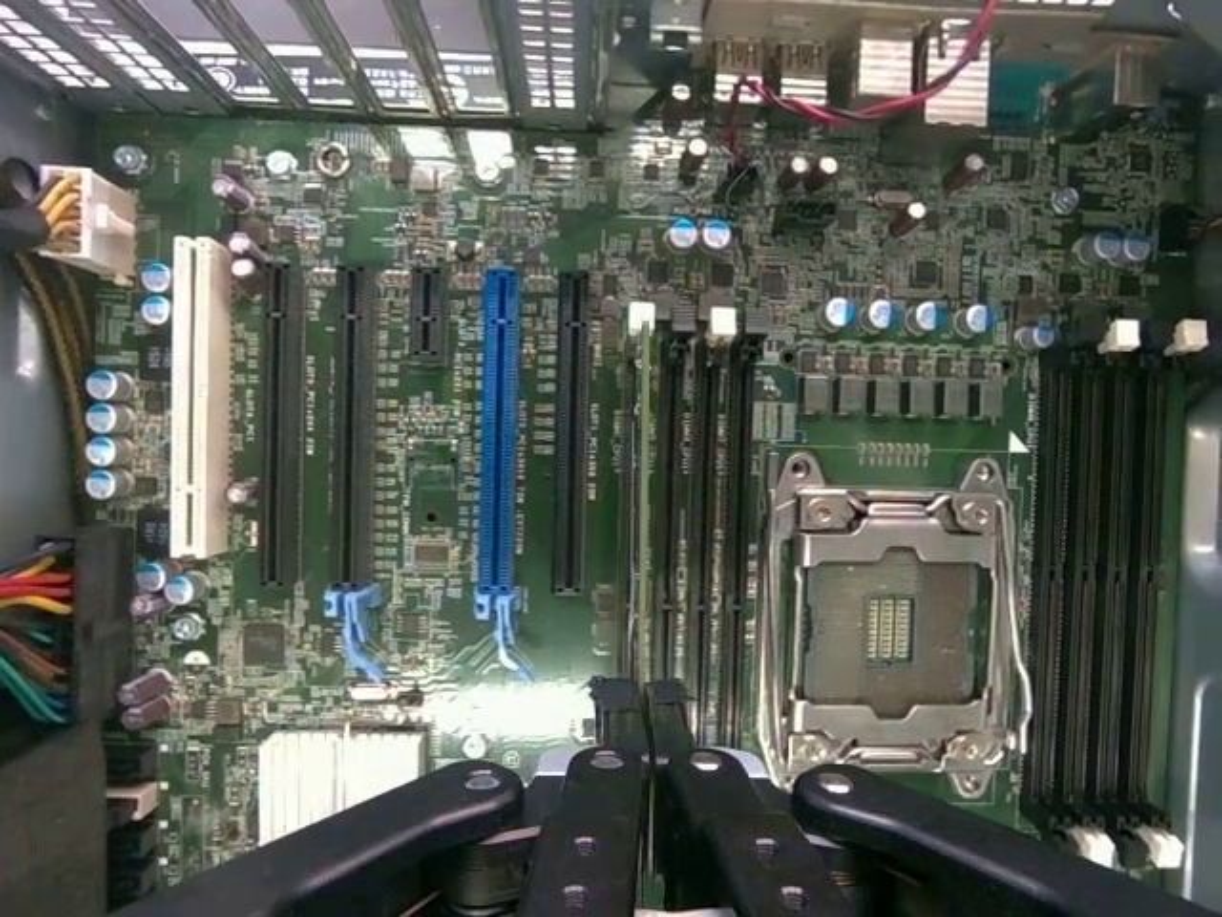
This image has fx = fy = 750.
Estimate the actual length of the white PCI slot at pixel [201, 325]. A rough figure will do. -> about 3 inches
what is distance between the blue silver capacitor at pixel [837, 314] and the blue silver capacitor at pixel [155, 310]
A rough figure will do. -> about 8 inches
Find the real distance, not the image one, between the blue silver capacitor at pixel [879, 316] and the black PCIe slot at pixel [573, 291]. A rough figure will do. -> about 3 inches
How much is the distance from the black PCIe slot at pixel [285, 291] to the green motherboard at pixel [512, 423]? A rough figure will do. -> about 3 inches
